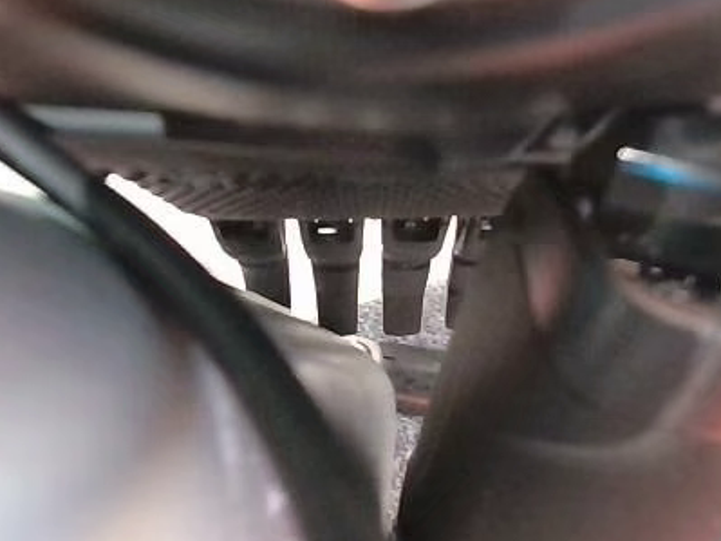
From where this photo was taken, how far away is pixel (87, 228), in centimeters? 7.3cm.
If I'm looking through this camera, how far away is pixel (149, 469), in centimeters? 6.4cm.
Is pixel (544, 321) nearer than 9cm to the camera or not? Yes.
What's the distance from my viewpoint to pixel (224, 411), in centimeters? 7.4cm.
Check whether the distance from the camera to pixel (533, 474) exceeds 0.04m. Yes.
